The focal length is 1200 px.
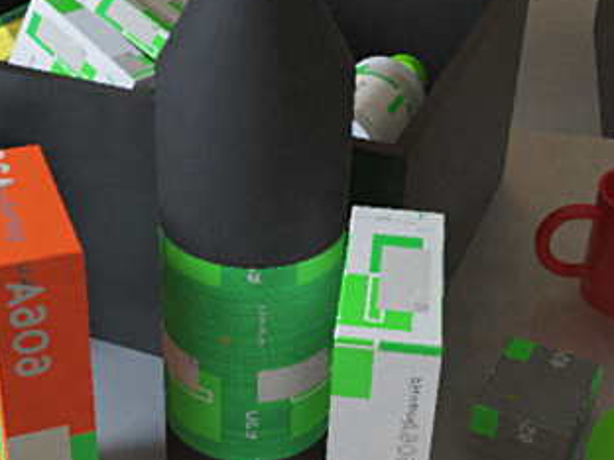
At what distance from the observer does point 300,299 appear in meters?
0.54

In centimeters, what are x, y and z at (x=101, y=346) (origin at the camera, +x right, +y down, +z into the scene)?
(-12.4, 7.0, 71.8)

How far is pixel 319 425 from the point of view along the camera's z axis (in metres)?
0.60

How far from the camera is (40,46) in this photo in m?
0.75

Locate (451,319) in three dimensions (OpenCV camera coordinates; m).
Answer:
(0.091, 0.056, 0.756)

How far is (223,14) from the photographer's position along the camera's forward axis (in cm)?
48.0

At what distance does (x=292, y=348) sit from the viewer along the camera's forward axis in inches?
21.77

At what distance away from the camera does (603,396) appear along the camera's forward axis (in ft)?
2.30

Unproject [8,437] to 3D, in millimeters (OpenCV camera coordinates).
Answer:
(-126, 88, 504)

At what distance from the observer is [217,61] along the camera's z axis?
481mm

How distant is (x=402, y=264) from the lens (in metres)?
0.48

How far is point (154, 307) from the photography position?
0.69 m
